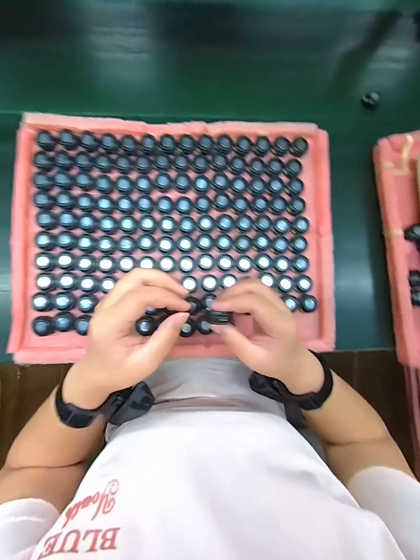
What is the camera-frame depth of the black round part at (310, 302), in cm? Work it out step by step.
Edges: (307, 294), (307, 312)
Actual span across the line of sight: about 2.8 cm
Apparent span = 312 - 294 = 18 px
Focal length: about 220 px
Distance = focal length * actual span / apparent span = 220 * 2.8 / 18 = 34.2 cm
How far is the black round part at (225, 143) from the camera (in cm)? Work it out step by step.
Edges: (225, 134), (225, 154)
Actual span across the line of sight: about 3.1 cm
Apparent span = 154 - 134 = 20 px
Distance = focal length * actual span / apparent span = 220 * 3.1 / 20 = 34.1 cm
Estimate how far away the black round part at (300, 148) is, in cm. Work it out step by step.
Edges: (298, 137), (298, 157)
Actual span across the line of sight: about 3.3 cm
Apparent span = 157 - 137 = 20 px
Distance = focal length * actual span / apparent span = 220 * 3.3 / 20 = 36.3 cm
